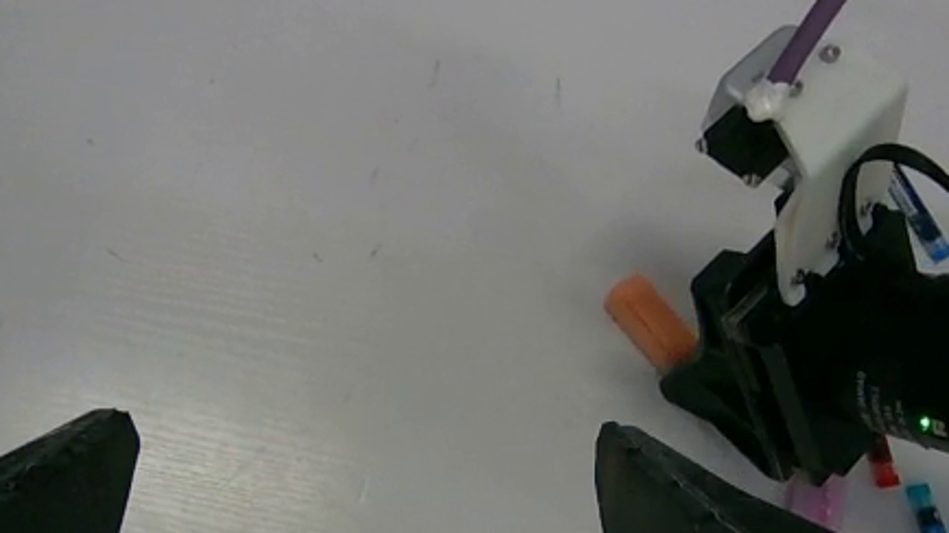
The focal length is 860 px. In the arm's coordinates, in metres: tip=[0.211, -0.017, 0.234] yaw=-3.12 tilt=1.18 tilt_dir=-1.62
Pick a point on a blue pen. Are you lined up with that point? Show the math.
Blue pen: pixel (921, 496)
Going straight down, the gripper lands at: (290, 530)
Gap right in the picture ≈ 0.297 m
Gap up in the picture ≈ 0.020 m
Picture right, in the arm's axes = (cos(yaw), sin(yaw)) = (cos(-3.12), sin(-3.12)) = (-1.000, -0.022)
Picture up, in the arm's axes = (-sin(yaw), cos(yaw)) = (0.022, -1.000)
Move = gap right · picture right + gap up · picture up = 0.297 · (-1.000, -0.022) + 0.020 · (0.022, -1.000) = (-0.297, -0.027) m
Target = tip + move = (0.211, -0.017) + (-0.297, -0.027) = (-0.086, -0.044) m
Length of the move = √((-0.297)² + (-0.027)²) = 0.298 m
Lined up (within 0.02 m)? 0.298 ≥ 0.02, so no
